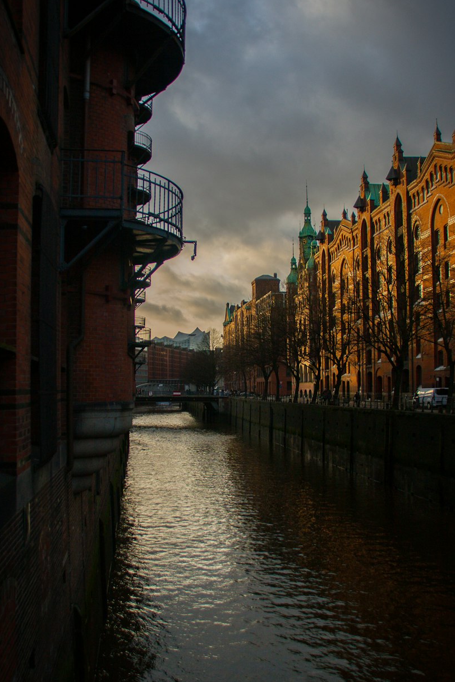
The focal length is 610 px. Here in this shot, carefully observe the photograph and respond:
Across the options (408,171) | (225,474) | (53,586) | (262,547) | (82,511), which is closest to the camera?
(53,586)

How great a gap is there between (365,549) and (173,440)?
33909 millimetres

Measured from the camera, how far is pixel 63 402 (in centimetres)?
912

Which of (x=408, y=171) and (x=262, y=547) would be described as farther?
(x=408, y=171)

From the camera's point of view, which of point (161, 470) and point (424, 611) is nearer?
point (424, 611)

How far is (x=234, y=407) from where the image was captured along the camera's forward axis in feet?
229

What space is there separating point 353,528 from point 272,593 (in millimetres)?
5897

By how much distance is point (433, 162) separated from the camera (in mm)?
45320

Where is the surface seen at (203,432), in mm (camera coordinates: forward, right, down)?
(57709, -2218, 8599)

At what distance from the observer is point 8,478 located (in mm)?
4964

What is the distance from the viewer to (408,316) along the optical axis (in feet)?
102

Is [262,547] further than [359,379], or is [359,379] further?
[359,379]

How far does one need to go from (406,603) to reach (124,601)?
5.45 m

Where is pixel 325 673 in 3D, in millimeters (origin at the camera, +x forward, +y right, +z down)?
(9003, 1456, 4931)

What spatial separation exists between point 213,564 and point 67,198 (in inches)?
358

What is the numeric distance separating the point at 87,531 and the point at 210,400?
6793 cm

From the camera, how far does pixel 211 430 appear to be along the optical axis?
60450mm

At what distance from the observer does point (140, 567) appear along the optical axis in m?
14.1

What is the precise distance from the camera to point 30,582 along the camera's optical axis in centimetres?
528

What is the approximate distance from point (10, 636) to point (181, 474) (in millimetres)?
25131

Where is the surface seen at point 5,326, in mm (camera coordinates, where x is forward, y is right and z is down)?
(5262, -1891, -125)

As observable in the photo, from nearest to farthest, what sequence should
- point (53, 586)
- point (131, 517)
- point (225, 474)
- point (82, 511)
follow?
point (53, 586) → point (82, 511) → point (131, 517) → point (225, 474)

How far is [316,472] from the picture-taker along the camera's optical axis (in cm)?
2941
